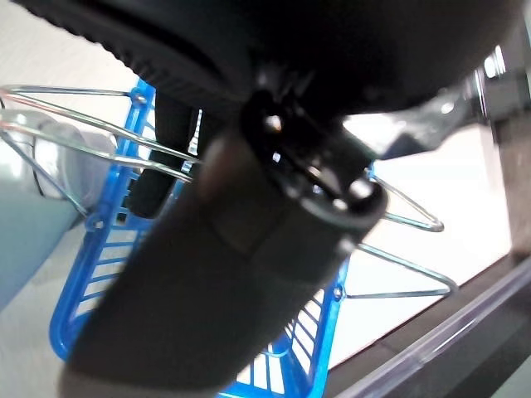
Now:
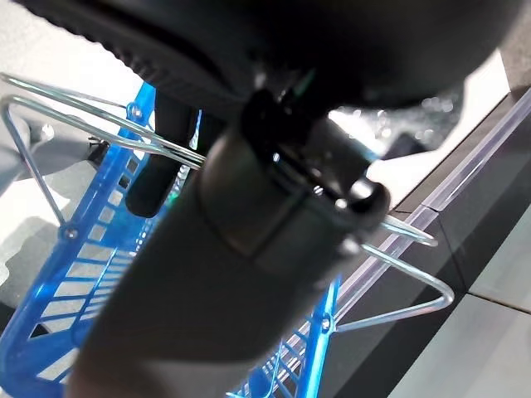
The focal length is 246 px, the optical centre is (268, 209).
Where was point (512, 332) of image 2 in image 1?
out of view
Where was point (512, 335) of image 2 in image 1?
out of view
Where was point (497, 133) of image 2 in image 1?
[487, 289]
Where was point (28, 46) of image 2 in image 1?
[106, 99]
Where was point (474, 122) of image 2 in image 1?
[468, 269]
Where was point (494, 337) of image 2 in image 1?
out of view
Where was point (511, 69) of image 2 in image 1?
[511, 230]
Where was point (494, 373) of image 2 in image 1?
out of view
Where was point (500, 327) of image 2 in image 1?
out of view
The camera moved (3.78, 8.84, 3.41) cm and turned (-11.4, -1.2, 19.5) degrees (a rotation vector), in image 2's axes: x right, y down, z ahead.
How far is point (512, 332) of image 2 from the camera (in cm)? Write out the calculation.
In image 1: out of view, so can't triangulate
Depth by eye: about 57.5 cm
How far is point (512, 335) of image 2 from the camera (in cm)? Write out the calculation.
In image 1: out of view, so can't triangulate
Depth by eye: about 57.0 cm
